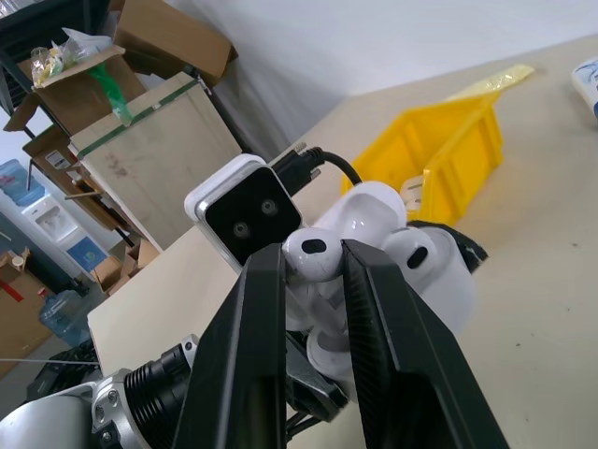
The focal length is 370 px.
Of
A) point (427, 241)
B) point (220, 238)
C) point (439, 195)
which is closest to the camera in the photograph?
point (427, 241)

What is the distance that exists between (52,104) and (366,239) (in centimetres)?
116.2

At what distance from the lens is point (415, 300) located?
0.07 metres

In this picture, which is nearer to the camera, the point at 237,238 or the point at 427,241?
the point at 427,241

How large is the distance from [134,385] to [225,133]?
105.2cm

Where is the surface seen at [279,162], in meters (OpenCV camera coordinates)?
(-0.008, -0.033, 0.201)

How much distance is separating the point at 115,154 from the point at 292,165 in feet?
3.19

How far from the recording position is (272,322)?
0.214ft

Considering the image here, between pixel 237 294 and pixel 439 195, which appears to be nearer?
pixel 237 294

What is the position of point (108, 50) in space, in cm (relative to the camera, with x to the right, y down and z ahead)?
(-50.3, -46.5, 98.9)

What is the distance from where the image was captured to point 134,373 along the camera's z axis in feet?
0.77

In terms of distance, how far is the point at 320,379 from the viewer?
11.6 cm

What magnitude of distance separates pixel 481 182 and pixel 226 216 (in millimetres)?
320

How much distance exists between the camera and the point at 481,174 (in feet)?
1.29

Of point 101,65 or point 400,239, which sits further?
point 101,65

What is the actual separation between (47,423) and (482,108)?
1.454 feet

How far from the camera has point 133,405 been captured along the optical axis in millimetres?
216

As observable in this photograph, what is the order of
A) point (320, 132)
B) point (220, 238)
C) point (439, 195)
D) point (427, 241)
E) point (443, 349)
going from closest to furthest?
point (443, 349) < point (427, 241) < point (220, 238) < point (439, 195) < point (320, 132)

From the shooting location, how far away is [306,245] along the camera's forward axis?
9.9 centimetres

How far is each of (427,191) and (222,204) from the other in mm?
226

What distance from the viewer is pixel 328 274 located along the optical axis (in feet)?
0.31

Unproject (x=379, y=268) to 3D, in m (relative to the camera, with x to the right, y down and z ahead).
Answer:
(0.017, 0.009, 0.077)

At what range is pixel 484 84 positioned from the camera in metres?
0.59
